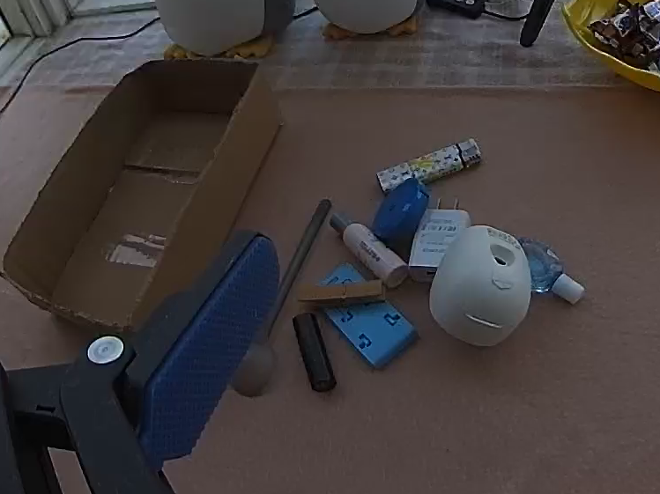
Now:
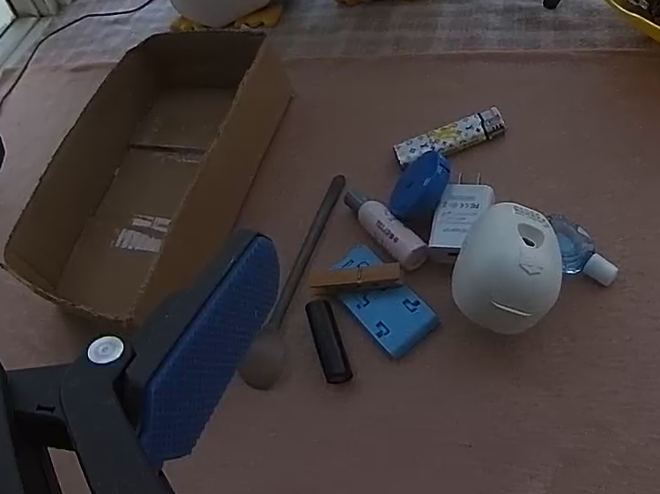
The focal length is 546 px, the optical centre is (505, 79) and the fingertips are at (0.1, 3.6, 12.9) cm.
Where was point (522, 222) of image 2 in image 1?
[495, 243]
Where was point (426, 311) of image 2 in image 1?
[406, 325]
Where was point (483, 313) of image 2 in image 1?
[459, 326]
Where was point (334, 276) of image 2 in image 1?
[320, 292]
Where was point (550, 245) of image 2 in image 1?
[521, 264]
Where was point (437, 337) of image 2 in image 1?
[416, 349]
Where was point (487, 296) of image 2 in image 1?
[462, 309]
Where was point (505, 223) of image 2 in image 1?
[479, 243]
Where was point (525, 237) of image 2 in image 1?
[497, 256]
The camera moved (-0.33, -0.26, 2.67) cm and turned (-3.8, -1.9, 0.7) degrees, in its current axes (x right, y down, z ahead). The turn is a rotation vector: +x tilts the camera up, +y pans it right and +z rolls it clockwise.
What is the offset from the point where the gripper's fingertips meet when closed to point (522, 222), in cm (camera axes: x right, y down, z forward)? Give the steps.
Same point in image 1: (495, 243)
Lens distortion: too large to triangulate
Estimated depth: about 28.2 cm
Right of the camera: about 0.9 cm
Down from the camera: about 7.6 cm
Offset = (right, down, depth) - fingertips = (0.9, 7.6, 28.2) - (0.1, 3.6, 12.9) = (0.8, 4.0, 15.3) cm
Would closing now pinch that exact spot? no
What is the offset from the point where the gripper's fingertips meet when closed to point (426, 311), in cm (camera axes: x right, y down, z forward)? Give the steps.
Same point in image 1: (406, 325)
Lens distortion: too large to triangulate
Estimated depth: about 29.3 cm
Right of the camera: about -4.5 cm
Down from the camera: about 13.4 cm
Offset = (right, down, depth) - fingertips = (-4.5, 13.4, 29.3) - (0.1, 3.6, 12.9) = (-4.6, 9.8, 16.4) cm
Would closing now pinch that exact spot? no
